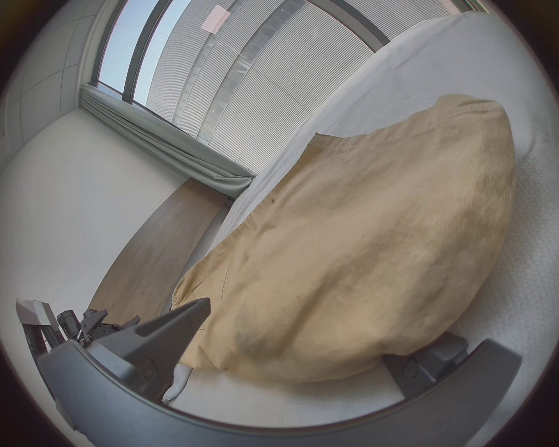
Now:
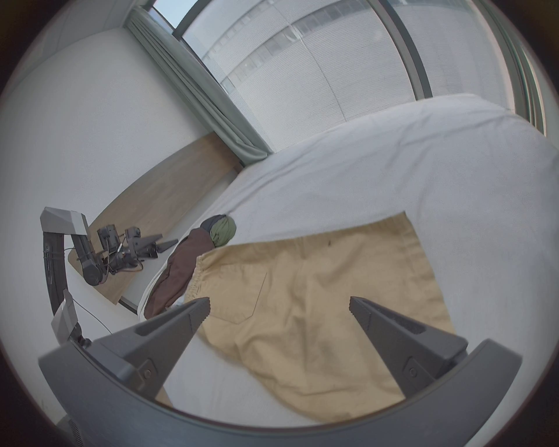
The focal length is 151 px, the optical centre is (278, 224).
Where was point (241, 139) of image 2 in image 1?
[219, 174]
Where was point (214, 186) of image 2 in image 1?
[208, 232]
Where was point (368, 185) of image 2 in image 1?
[385, 115]
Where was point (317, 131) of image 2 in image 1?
[292, 133]
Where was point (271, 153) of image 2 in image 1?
[254, 176]
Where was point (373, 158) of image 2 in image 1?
[364, 97]
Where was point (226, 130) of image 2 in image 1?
[201, 170]
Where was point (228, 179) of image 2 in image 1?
[220, 219]
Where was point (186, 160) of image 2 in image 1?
[169, 214]
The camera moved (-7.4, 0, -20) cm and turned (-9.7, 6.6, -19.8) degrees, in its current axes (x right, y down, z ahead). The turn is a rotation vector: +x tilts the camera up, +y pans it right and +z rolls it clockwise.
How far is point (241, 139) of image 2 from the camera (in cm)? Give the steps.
Same point in image 1: (219, 174)
Lens distortion: too large to triangulate
Depth: about 118.2 cm
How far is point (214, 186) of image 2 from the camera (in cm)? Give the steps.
Same point in image 1: (208, 232)
Lens distortion: small
Without the rotation = (208, 232) rotated by (9.7, -6.6, 19.8) degrees = (190, 177)
Disparity in x = 190 - 214 = -24 px
Pixels from centre = 190 - 278 = -88 px
Depth = (focal length * move right - pixels from centre * move ahead) / disparity = (151 * (-7.4) - (-88) * (-20)) / (-24) = (-1117.4 - 1760) / (-24) = -2877.4 / (-24) = 119.9 cm
